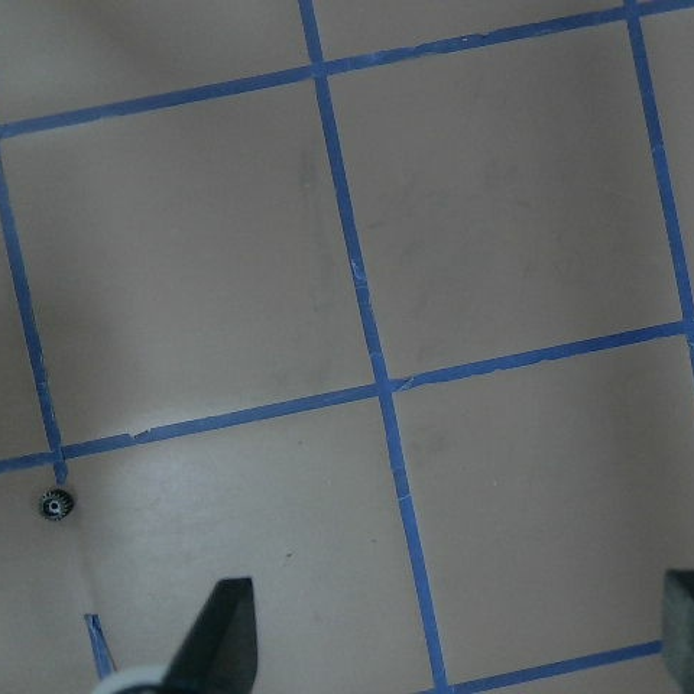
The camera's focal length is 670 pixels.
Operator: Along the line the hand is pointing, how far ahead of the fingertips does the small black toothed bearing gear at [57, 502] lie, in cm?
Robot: around 32.5 cm
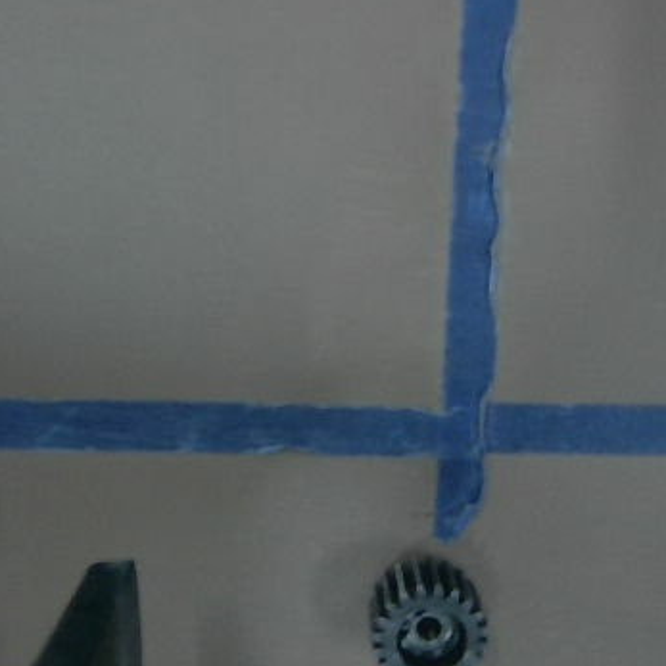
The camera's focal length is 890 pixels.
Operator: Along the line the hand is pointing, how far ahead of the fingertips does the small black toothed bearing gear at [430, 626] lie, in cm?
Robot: around 1.2 cm
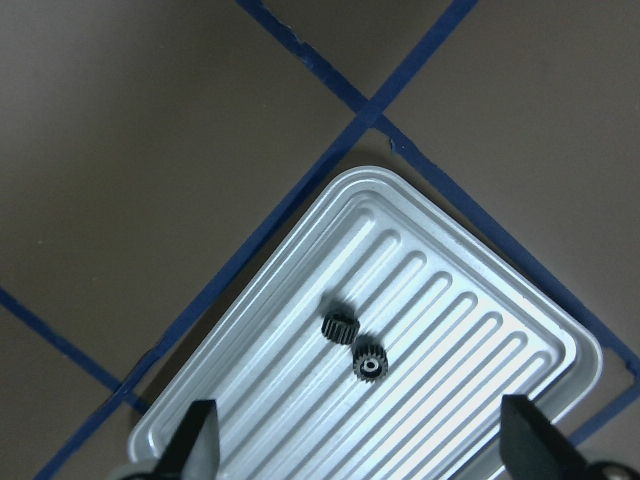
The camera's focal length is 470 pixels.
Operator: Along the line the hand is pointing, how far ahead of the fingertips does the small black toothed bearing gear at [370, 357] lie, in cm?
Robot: around 11.6 cm
